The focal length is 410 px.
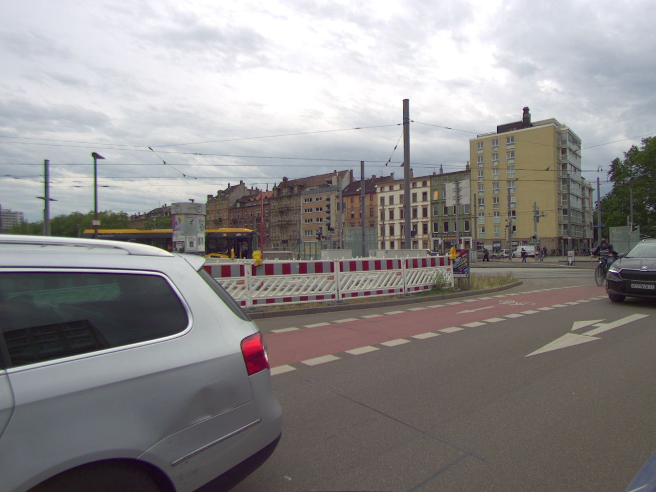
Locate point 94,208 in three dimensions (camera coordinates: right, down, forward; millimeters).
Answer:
(-8276, -1289, 14939)

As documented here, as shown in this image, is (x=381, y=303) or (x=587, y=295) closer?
(x=381, y=303)

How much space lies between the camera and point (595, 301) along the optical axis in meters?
9.79

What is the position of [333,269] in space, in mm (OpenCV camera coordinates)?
(166, 551, 9774)

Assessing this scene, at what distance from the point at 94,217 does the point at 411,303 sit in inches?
460

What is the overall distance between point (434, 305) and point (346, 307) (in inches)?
83.1

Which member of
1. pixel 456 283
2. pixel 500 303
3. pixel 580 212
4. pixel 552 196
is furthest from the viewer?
pixel 580 212

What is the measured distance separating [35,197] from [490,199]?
71391 mm

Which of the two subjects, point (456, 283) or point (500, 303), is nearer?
point (500, 303)

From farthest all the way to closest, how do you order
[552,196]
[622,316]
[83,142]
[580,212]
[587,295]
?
1. [580,212]
2. [552,196]
3. [83,142]
4. [587,295]
5. [622,316]

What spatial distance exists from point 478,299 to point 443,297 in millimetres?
912

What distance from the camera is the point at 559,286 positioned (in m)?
13.4

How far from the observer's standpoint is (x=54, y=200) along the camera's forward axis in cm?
2760

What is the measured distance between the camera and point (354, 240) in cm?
5150

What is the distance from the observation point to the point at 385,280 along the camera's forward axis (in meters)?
12.1

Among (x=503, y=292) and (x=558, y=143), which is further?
(x=558, y=143)

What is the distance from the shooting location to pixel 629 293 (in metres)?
9.45

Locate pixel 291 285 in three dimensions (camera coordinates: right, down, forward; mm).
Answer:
(-1366, 1458, 15855)

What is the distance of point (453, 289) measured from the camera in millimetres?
11441

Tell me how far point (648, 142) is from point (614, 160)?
629 cm

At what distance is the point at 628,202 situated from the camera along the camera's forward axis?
234ft

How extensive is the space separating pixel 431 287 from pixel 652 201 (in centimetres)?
7486

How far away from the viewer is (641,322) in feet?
23.4
